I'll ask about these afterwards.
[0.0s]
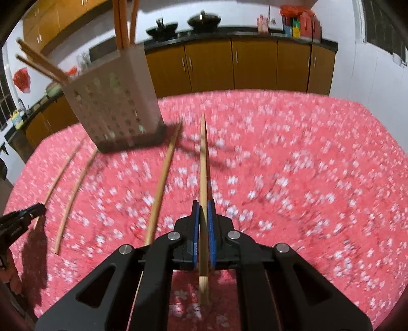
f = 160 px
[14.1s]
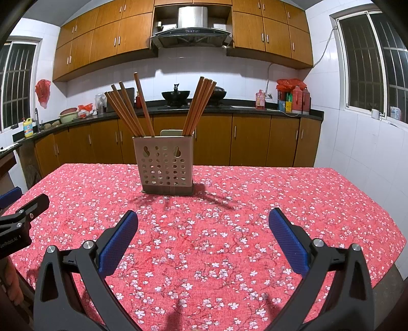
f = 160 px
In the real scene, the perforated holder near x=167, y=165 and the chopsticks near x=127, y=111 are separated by 6 in, point to point.
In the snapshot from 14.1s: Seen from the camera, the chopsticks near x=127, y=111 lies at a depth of 11 in.
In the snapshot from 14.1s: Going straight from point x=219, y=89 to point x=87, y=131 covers 61 in.
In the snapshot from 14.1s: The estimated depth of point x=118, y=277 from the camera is 6 in.
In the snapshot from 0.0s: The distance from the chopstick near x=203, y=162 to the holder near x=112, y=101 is 6 in.
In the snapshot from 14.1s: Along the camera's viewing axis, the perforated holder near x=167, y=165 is 14 in out.
